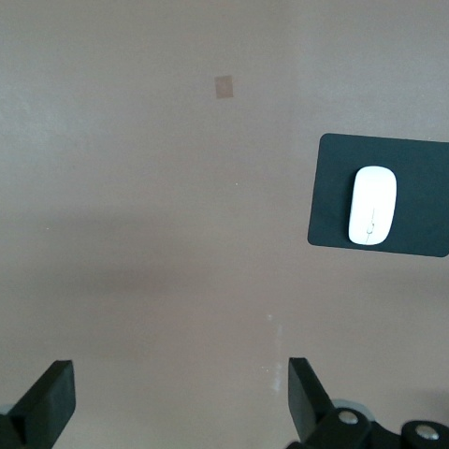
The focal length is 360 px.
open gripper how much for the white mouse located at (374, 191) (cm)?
5.8
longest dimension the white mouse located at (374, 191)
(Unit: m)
0.110
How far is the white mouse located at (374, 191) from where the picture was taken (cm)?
49.6
